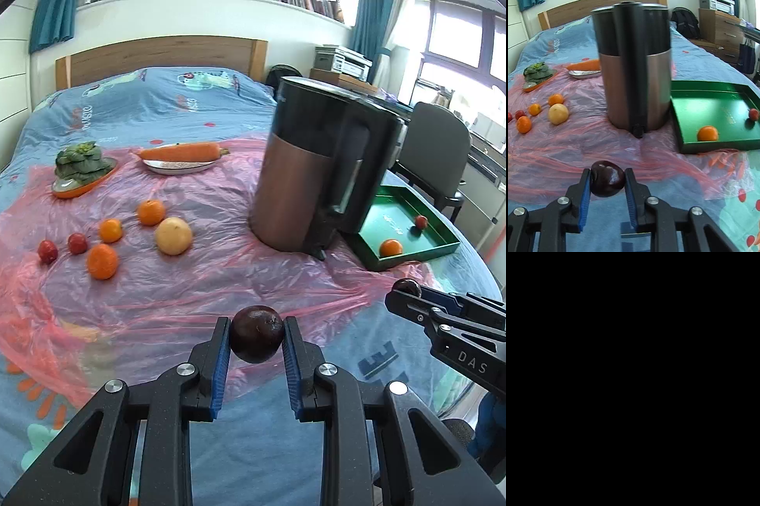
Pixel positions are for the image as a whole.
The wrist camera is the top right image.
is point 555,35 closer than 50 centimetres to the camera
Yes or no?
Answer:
No.
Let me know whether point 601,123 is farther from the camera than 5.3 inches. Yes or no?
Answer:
Yes.
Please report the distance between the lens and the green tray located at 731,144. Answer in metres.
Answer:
0.227
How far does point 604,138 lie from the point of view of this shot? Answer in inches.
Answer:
10.9
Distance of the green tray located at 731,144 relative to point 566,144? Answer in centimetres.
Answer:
31.9
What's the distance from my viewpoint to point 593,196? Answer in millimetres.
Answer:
198
